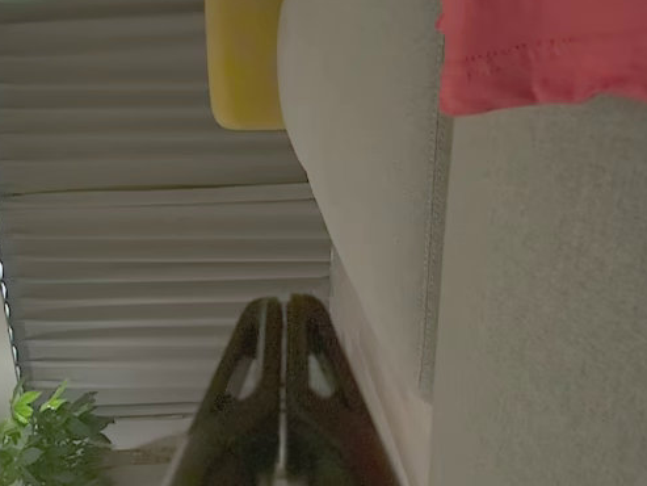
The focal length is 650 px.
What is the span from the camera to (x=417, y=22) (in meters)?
0.574

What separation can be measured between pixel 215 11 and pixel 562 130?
2688mm

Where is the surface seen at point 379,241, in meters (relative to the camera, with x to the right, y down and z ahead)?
(0.059, -0.002, 0.696)

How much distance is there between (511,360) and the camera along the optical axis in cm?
28.6

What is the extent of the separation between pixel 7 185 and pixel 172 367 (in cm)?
152.7

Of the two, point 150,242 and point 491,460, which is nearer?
point 491,460

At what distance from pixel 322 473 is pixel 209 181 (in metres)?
3.823

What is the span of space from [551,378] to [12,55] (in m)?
3.882

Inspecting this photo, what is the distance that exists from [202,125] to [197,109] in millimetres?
93

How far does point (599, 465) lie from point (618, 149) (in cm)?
10.3

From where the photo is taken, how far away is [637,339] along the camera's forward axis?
0.647 ft

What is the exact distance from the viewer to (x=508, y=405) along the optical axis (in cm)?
28.6

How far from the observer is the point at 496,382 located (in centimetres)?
30.2

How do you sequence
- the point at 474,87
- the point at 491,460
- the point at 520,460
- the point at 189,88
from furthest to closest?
1. the point at 189,88
2. the point at 491,460
3. the point at 520,460
4. the point at 474,87

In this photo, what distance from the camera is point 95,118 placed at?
364.2 centimetres

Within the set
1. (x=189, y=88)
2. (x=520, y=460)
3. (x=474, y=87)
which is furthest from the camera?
(x=189, y=88)

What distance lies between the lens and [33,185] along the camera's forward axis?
3.735 meters

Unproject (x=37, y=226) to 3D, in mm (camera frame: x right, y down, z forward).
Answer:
(-1737, -101, 3812)

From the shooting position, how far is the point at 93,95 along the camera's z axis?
3.604 meters

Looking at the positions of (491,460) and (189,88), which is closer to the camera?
(491,460)

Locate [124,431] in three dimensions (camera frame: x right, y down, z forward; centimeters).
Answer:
(-130.2, 122.9, 409.2)

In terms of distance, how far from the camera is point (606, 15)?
145 mm
